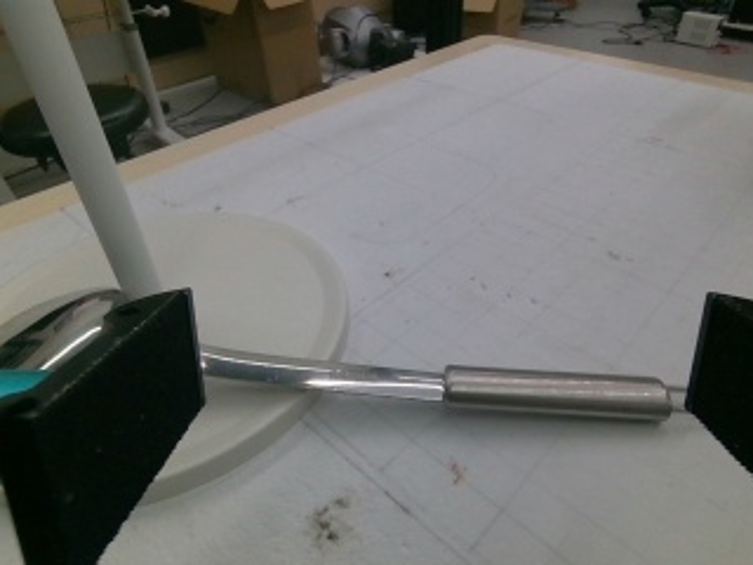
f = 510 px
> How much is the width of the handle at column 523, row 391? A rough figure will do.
18 mm
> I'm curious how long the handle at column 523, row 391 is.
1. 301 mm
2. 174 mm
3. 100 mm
3. 100 mm
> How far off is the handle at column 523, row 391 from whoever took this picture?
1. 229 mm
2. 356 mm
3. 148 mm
1. 229 mm
